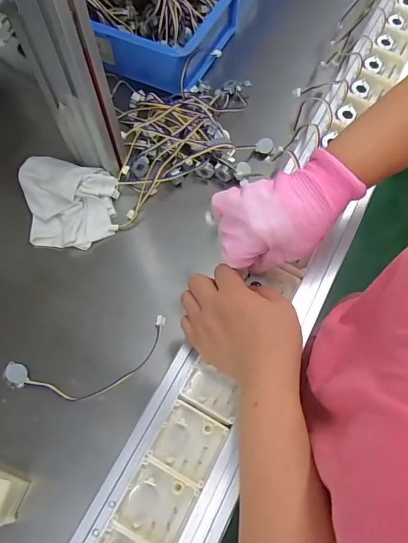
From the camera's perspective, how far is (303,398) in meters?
0.313

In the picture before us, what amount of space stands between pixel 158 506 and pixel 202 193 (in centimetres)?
45.8

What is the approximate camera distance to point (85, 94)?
0.469 metres

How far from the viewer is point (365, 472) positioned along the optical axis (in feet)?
0.645

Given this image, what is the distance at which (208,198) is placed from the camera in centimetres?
64.5

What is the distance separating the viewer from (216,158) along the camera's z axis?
59.5 cm

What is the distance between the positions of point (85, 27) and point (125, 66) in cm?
30.8

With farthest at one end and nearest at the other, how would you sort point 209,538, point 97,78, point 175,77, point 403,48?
1. point 175,77
2. point 403,48
3. point 97,78
4. point 209,538

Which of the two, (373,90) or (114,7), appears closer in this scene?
(373,90)

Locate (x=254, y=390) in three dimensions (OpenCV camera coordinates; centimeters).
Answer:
(3.7, 8.8, 28.4)

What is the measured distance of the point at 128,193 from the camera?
2.031ft

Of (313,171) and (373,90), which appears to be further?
(373,90)

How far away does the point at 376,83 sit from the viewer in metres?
0.493

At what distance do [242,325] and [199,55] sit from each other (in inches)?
22.38

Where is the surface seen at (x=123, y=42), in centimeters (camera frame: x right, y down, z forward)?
(-13.2, -37.8, 63.3)

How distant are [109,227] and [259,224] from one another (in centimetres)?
31.4

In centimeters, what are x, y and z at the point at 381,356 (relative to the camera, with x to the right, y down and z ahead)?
(11.2, 5.3, 24.1)

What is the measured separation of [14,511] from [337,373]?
368 millimetres

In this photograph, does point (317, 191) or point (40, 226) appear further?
point (40, 226)

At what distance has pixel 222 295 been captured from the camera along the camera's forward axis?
0.319 metres

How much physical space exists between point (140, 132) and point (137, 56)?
5.84 inches

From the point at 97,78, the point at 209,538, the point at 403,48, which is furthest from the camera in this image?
the point at 403,48

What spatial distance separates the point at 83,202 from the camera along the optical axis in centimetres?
56.1
